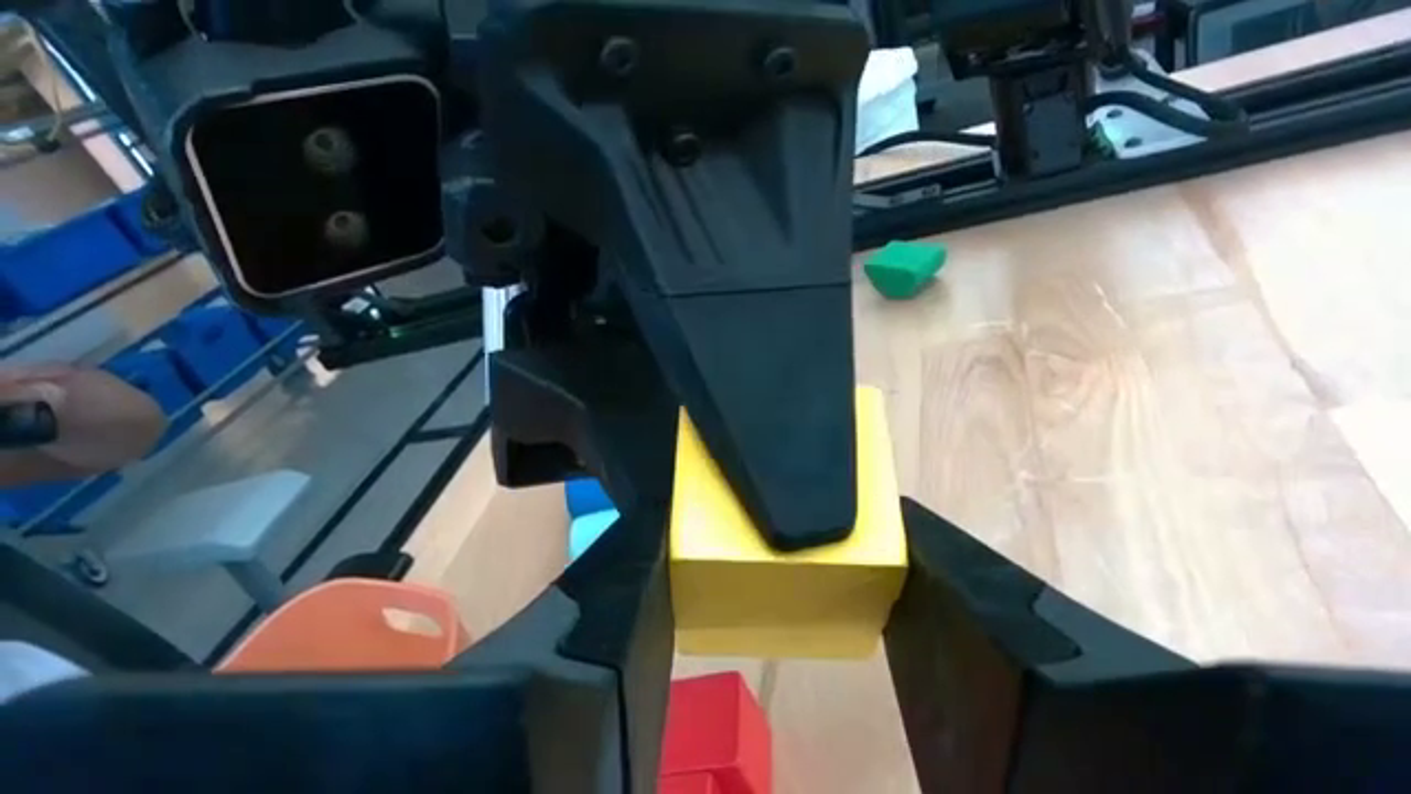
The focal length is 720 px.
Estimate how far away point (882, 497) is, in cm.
9.3
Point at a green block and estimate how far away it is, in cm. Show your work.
Pixel: (905, 265)
Edges: (879, 290), (925, 243)
Apparent span = √((925 - 879)² + (290 - 243)²) = 66 px
True span ≈ 3.8 cm
Distance from the camera = focal length × true span / apparent span = 720 × 3.8 / 66 = 41.5 cm
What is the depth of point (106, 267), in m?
2.67
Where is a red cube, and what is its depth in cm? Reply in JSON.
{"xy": [717, 726], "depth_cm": 20.2}
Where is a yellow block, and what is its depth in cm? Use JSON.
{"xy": [772, 605], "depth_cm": 9.2}
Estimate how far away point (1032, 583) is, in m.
0.08
